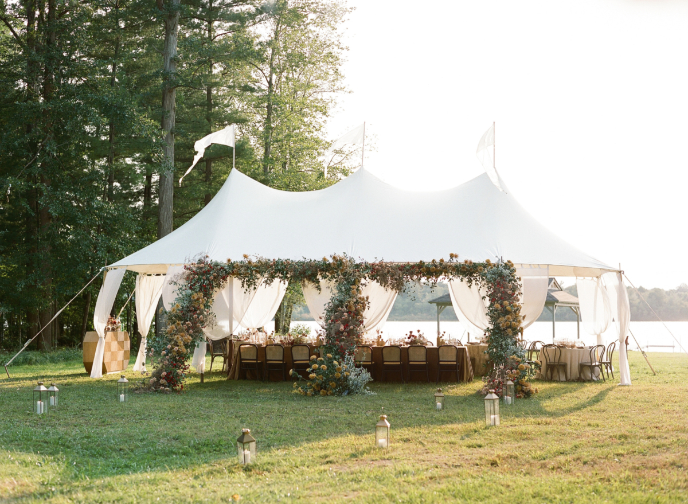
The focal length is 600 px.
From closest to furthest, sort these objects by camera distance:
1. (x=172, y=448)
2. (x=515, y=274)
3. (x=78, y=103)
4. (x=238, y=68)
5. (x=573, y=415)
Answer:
1. (x=172, y=448)
2. (x=573, y=415)
3. (x=515, y=274)
4. (x=78, y=103)
5. (x=238, y=68)

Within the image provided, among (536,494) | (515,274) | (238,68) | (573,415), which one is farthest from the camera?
(238,68)

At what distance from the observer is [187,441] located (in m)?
5.95

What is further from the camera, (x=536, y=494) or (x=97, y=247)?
(x=97, y=247)

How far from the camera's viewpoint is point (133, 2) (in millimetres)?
17031

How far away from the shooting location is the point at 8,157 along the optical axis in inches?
714

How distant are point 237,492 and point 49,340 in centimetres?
1654

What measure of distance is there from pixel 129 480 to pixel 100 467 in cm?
54

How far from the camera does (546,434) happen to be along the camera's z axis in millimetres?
6250

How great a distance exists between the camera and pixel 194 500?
4.11m

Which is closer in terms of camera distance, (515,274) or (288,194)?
(515,274)

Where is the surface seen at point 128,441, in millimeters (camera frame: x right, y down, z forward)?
(-2127, 1875, 5926)

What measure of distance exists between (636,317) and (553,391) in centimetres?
7776

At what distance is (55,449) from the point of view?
563cm

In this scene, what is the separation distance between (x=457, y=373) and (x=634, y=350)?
17.9m

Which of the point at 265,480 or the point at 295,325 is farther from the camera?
the point at 295,325

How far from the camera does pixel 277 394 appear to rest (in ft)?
31.8

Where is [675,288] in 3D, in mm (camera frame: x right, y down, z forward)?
(19577, 2166, 35406)

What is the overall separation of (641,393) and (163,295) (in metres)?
8.28

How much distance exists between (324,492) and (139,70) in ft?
60.9

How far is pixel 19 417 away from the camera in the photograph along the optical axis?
7270mm

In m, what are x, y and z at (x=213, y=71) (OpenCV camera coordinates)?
(-4.76, -6.57, 21.91)

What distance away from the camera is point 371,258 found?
1007cm
